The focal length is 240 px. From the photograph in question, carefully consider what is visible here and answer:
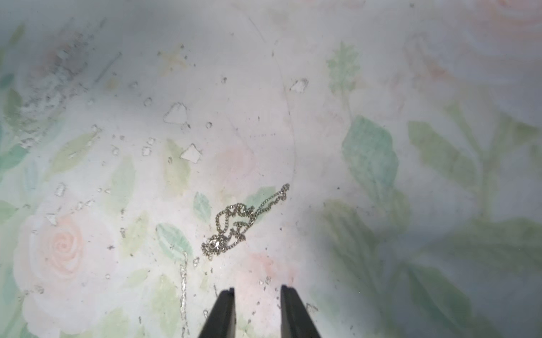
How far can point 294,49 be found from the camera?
18.3cm

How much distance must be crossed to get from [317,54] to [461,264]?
14.9 centimetres

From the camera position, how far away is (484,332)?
0.445 feet

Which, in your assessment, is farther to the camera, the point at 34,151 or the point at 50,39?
the point at 50,39

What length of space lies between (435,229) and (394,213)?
0.022 metres

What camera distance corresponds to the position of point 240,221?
0.553 ft

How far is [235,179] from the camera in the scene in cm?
17.4

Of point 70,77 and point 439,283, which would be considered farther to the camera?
point 70,77

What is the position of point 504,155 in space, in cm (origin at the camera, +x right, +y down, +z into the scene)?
(13.0, -0.8, 14.7)

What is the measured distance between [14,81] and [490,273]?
17.20 inches

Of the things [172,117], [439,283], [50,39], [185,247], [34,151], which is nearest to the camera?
[439,283]

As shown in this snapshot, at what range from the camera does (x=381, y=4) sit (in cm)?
17.5

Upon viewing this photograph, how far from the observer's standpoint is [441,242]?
0.478 ft

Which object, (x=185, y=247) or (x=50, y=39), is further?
(x=50, y=39)

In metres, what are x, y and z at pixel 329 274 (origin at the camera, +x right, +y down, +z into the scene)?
(0.035, 0.060, 0.153)

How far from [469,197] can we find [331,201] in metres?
0.074

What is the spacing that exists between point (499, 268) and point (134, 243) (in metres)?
0.231

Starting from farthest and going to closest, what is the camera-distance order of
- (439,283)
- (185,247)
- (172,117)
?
(172,117), (185,247), (439,283)

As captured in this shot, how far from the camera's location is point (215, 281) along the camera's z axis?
165 millimetres

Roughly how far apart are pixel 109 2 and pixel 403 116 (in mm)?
291

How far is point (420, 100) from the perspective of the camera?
0.525 feet

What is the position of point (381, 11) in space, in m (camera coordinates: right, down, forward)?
(0.077, -0.104, 0.175)

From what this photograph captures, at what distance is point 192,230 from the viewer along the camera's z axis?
0.174m
